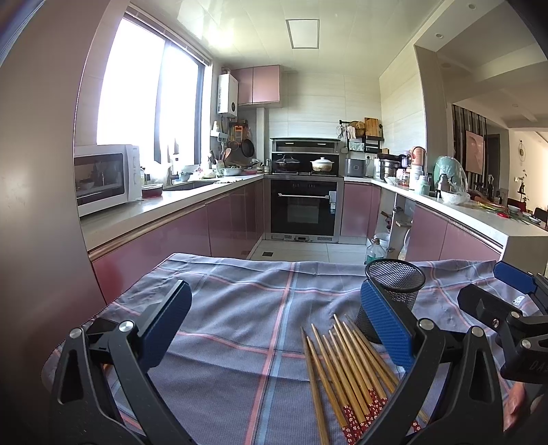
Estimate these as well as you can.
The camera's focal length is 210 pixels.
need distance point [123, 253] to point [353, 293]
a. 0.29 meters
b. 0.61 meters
b. 0.61 meters
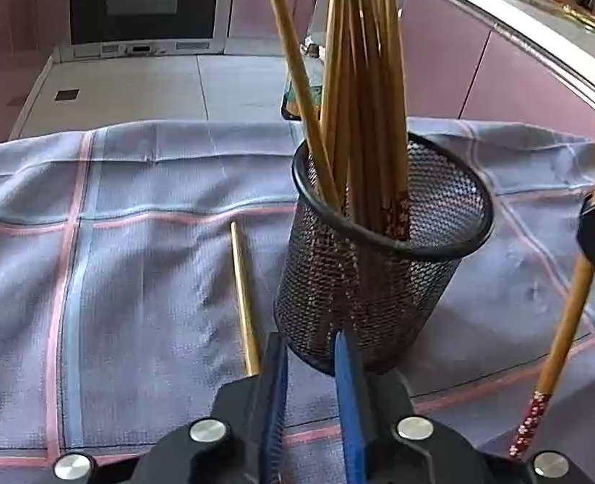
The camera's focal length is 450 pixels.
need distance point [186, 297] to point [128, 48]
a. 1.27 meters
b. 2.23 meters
b. 2.23 meters
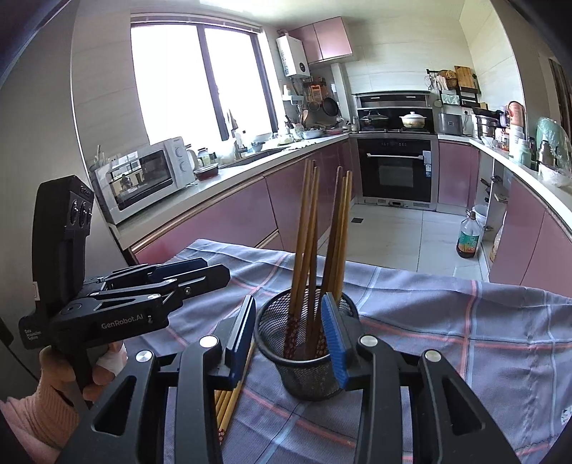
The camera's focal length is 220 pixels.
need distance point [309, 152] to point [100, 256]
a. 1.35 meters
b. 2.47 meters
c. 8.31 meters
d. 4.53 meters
a. 1.35 meters
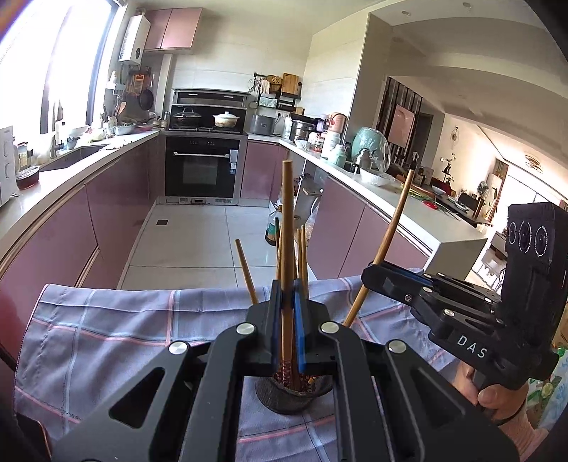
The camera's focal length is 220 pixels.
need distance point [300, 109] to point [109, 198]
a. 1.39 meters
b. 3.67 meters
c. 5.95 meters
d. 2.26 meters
d. 2.26 meters
